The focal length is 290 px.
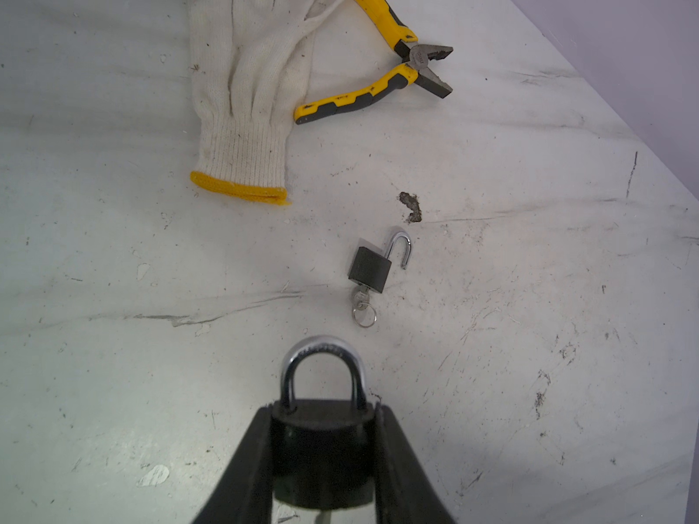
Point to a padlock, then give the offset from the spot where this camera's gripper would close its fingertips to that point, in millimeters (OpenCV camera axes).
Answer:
(322, 457), offset (1, -1, -15)

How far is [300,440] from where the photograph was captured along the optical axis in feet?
0.261

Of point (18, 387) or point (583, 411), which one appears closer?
point (18, 387)

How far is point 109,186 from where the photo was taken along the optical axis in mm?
183

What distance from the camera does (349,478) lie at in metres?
0.081

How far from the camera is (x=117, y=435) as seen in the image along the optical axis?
0.181m

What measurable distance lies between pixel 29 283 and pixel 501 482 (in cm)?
43.2

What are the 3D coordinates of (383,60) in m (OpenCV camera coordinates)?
(0.031, -0.175, 0.277)

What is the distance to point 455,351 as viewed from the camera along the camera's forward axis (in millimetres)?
301

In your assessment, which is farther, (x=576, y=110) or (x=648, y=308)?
(x=648, y=308)

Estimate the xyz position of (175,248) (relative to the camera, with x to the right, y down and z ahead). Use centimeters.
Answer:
(-12.3, -0.9, 19.9)

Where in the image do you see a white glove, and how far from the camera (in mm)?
(244, 91), 207 mm

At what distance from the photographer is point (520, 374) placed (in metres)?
0.337

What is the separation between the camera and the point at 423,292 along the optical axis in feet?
0.943

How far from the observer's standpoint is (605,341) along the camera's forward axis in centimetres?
40.3

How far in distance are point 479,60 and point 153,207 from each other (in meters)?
0.349

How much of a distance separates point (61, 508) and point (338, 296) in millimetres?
218

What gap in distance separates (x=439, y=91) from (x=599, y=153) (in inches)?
10.52

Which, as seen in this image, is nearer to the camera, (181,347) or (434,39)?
(181,347)
